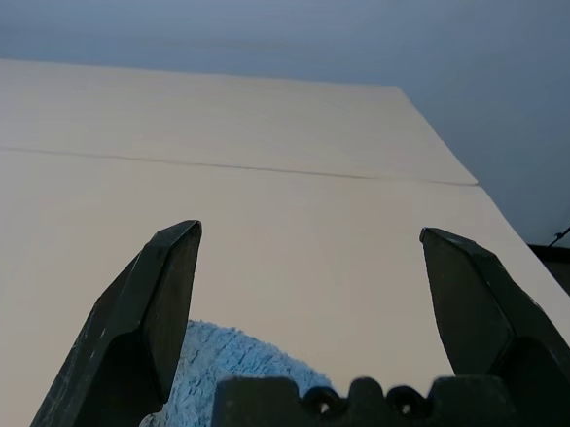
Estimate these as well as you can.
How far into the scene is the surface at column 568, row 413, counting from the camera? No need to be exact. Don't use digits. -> sixty-eight millimetres
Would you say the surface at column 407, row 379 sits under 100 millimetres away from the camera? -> no
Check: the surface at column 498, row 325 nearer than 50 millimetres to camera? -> no
